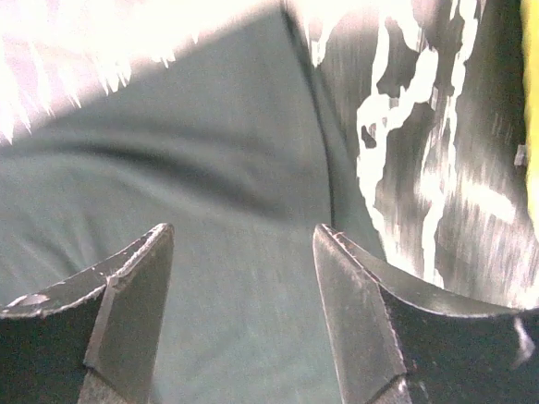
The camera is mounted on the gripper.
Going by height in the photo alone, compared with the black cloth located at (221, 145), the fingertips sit lower.
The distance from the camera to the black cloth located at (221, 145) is 273 mm.
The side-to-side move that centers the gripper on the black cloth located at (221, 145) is 17 mm left.
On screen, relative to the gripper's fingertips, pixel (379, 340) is lower.
